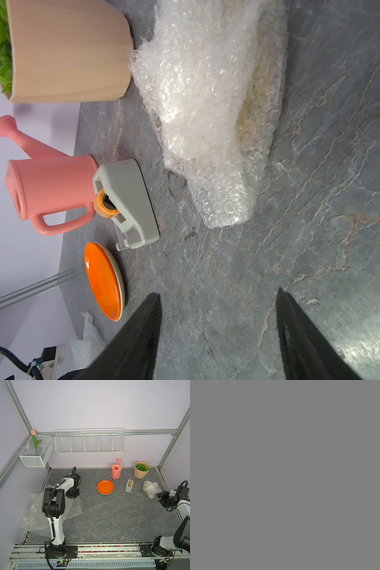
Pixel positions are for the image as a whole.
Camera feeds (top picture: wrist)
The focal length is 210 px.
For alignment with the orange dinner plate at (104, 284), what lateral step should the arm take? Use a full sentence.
The horizontal offset in the image from the tool tip to the orange dinner plate at (104, 284) is 229mm left.
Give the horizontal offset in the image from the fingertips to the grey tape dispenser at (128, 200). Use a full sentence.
Laterally, the grey tape dispenser at (128, 200) lies away from the gripper tips by 115mm left.
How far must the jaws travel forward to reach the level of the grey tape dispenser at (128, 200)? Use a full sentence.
Projected onto the approach axis, the distance from the fingertips to the grey tape dispenser at (128, 200) comes to 181mm.
